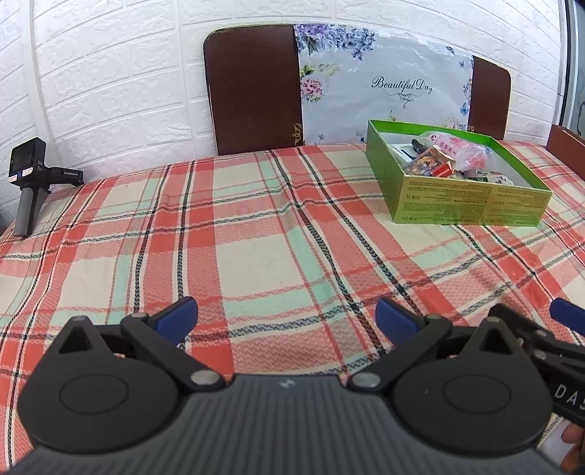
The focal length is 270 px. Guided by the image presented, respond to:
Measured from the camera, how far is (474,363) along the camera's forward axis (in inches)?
2.22

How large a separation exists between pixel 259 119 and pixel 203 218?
0.852 feet

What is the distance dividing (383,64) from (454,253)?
16.55 inches

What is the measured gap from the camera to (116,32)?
0.326 metres

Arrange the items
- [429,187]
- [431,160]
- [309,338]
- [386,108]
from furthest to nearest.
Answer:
[386,108]
[431,160]
[429,187]
[309,338]

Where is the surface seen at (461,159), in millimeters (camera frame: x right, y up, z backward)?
(246, 106, -313)

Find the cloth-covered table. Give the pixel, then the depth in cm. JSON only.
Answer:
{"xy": [256, 256], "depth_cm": 28.1}

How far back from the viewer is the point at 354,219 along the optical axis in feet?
1.054

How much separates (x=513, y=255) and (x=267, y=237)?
31.4cm

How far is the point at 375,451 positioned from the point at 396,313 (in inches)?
3.17

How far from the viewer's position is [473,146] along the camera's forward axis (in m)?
0.307

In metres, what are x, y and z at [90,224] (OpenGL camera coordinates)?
(-0.293, 0.017, -0.335)

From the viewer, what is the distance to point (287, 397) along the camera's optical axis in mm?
54

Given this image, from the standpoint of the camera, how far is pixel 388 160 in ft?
1.097

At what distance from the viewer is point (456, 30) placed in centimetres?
43.3

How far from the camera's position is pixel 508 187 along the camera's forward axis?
26.5cm

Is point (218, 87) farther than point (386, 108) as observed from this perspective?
No

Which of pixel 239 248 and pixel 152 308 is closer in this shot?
pixel 152 308
